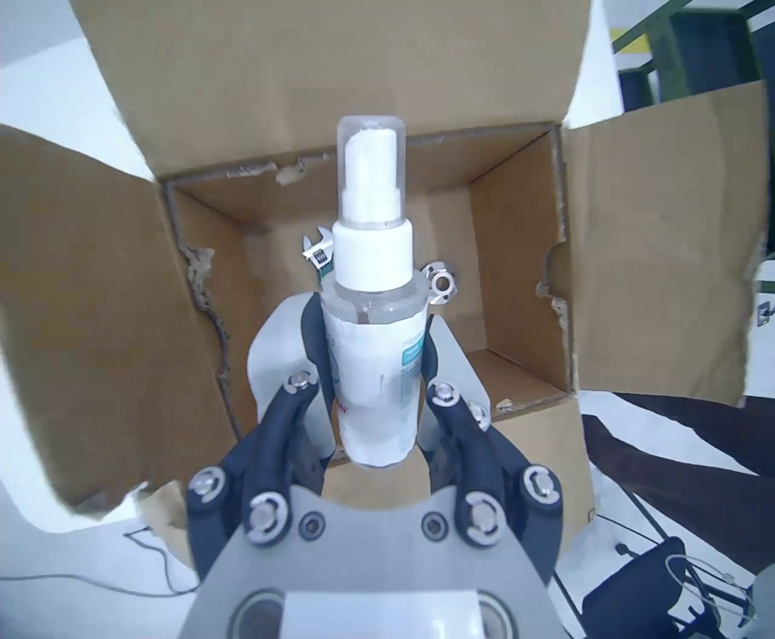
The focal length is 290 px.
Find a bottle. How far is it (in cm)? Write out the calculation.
Location: (375, 296)
Endpoints: (321, 291), (427, 291)
Size in pixels = 427 - 321 = 106 px
True size ~ 3.8 cm
Depth = focal length * true size / size in pixels = 290 * 3.8 / 106 = 10.4 cm
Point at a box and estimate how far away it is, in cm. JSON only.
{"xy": [590, 278], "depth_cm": 24.1}
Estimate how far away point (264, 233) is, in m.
0.345
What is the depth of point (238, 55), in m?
0.141
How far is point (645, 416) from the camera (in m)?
1.277
